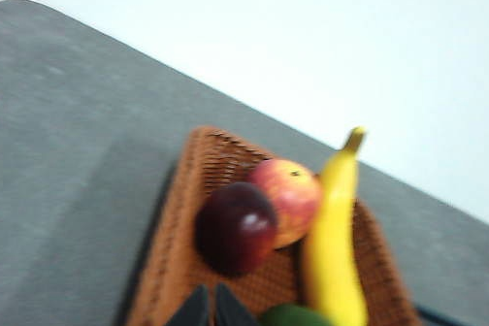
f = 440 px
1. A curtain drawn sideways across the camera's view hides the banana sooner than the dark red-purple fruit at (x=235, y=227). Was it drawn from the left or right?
Right
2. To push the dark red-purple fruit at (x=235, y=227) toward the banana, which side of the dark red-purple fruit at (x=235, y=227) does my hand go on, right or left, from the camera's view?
Left
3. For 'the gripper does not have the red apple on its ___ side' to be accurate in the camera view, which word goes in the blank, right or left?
Left
